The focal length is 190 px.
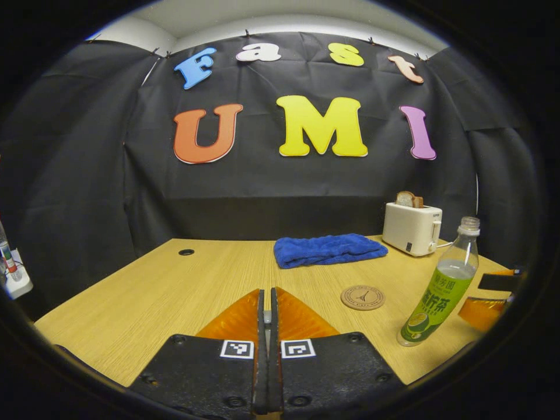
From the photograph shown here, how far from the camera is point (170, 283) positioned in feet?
1.073

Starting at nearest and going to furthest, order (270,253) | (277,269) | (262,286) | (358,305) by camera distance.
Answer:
(358,305) → (262,286) → (277,269) → (270,253)

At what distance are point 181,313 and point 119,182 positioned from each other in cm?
70.9

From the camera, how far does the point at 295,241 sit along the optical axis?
529 millimetres

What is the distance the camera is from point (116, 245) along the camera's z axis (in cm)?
54.5

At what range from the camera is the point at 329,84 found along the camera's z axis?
597 millimetres

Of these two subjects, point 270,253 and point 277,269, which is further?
point 270,253

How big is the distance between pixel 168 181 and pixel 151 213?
183mm

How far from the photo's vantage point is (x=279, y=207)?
640mm

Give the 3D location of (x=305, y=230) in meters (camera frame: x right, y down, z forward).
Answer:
(0.092, 0.080, 0.652)

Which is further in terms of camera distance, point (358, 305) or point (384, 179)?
point (384, 179)

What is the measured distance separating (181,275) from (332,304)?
1.114ft

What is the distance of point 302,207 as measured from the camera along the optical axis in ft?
2.092

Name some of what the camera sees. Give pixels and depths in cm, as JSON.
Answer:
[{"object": "table", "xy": [154, 291], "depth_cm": 28.0}]

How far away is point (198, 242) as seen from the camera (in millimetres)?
626

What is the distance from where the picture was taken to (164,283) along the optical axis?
12.67 inches

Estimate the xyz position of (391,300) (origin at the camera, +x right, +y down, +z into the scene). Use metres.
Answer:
(0.212, 0.187, 0.262)

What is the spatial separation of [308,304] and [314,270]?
0.455ft
